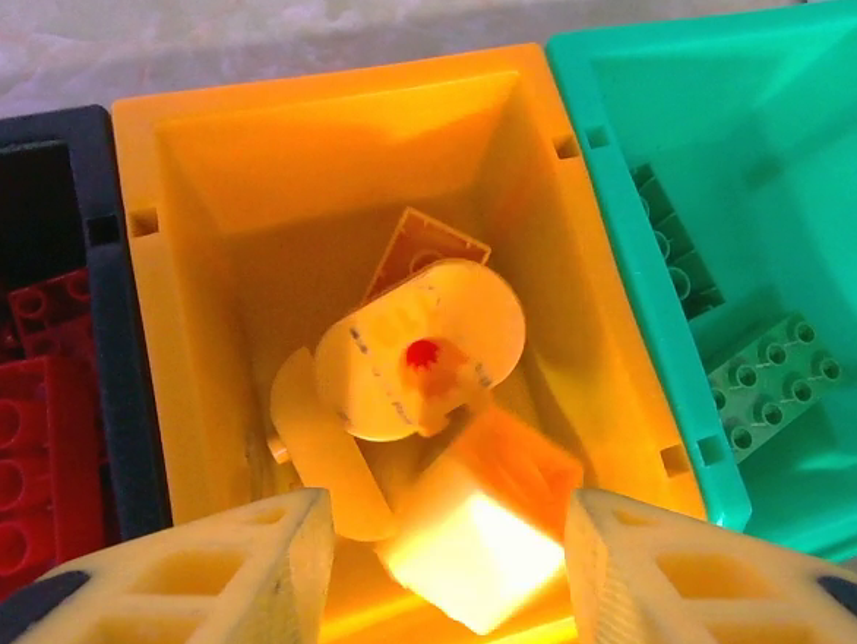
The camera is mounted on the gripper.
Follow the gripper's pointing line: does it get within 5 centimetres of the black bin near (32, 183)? No.
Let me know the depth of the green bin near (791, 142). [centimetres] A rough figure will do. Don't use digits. Twenty-two centimetres.
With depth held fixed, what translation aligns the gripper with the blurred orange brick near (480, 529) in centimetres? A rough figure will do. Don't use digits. One centimetre to the right, then four centimetres down.
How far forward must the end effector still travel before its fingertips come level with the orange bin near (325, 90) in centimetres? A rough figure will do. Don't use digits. Ten centimetres.
